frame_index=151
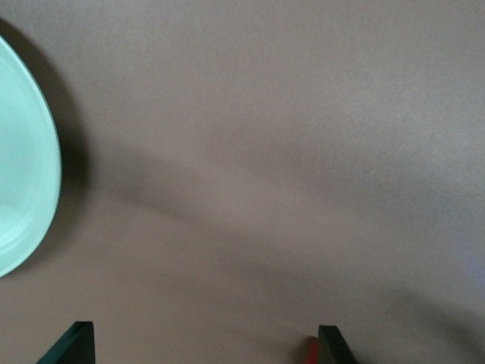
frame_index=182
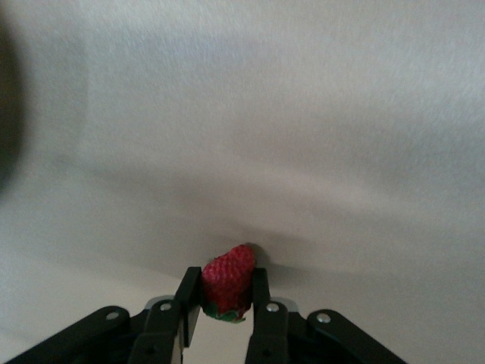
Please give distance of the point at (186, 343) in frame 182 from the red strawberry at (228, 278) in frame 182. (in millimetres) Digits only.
33

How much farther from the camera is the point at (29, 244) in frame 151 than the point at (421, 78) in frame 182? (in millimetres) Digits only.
135

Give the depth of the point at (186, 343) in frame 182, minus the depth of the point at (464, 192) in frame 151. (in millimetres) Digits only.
-144

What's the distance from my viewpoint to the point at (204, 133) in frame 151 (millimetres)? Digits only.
257

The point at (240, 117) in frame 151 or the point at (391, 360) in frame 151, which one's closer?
point at (240, 117) in frame 151

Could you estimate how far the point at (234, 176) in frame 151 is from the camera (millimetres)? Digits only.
265

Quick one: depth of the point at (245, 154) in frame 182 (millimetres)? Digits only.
140

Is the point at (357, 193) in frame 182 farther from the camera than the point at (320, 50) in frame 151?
no

